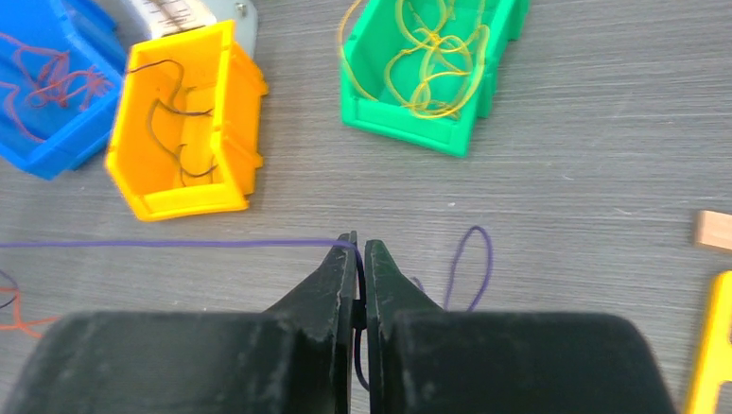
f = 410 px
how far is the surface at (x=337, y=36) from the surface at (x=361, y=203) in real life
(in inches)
8.1
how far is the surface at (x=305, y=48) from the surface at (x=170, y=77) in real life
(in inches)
6.0
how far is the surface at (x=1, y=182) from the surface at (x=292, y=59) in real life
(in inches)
16.5
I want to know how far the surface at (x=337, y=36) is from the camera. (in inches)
17.9
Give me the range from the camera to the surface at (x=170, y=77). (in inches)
17.8
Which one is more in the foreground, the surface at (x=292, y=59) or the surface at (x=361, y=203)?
surface at (x=361, y=203)
